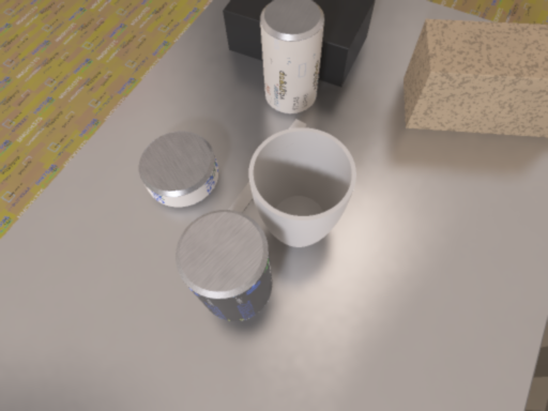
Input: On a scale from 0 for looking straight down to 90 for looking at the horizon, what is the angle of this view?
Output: Approx. 26 deg
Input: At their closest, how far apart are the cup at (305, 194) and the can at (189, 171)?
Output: Approx. 0.07 metres
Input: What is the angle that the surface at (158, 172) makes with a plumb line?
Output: Approx. 90 deg
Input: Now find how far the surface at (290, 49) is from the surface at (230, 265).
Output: Approx. 0.24 metres
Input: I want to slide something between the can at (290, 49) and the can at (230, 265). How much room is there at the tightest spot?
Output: Approx. 0.19 metres
